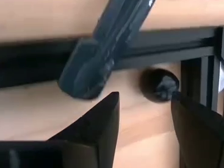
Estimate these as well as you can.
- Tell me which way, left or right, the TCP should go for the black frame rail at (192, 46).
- right
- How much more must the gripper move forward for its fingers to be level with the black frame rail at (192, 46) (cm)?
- 3.7 cm
